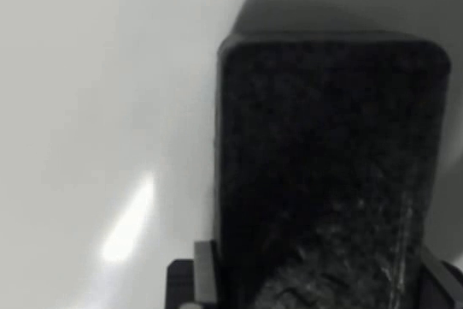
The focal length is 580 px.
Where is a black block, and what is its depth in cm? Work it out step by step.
Position in the image: (328, 180)
Edges: (216, 202), (423, 229)
Size in pixels = √((423 − 216)² + (229 − 202)²) = 209 px
Physical size ≈ 5.1 cm
Depth = focal length × physical size ÷ size in pixels = 580 × 5.1 ÷ 209 = 14.2 cm
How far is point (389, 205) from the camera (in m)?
0.139
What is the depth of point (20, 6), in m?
0.158
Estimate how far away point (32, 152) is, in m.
0.173
